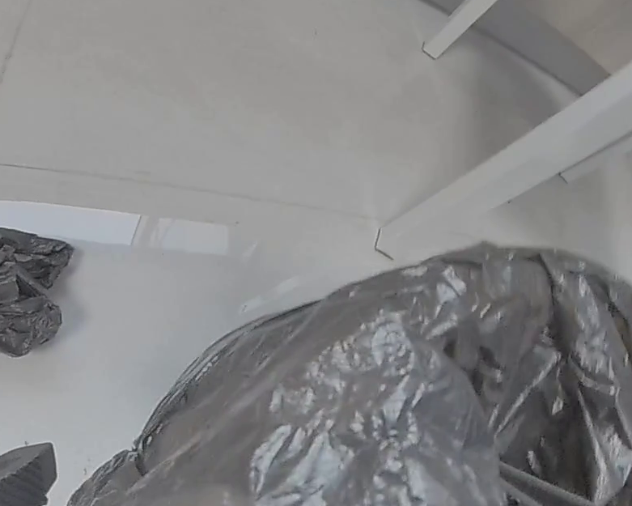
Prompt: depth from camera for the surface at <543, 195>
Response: ~25.4 inches

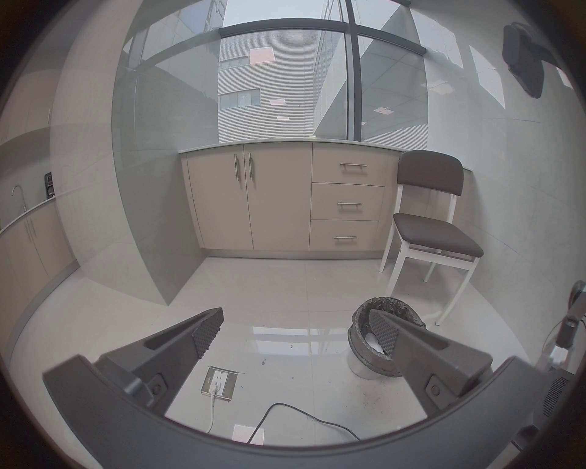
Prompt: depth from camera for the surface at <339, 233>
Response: ~39.1 inches

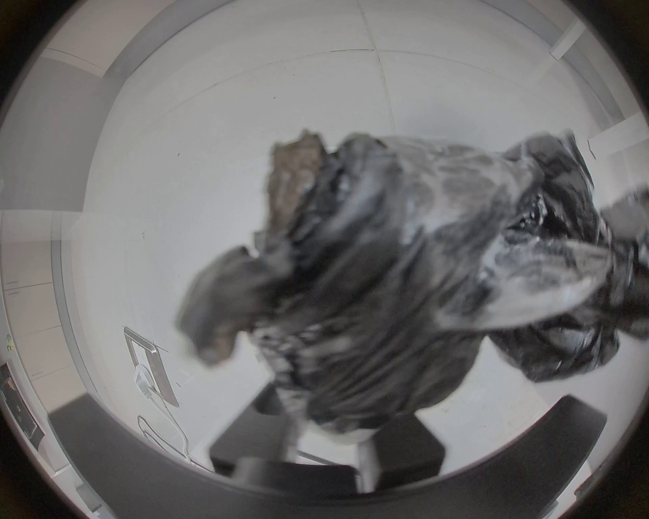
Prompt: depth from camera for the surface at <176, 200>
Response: ~6.4 inches

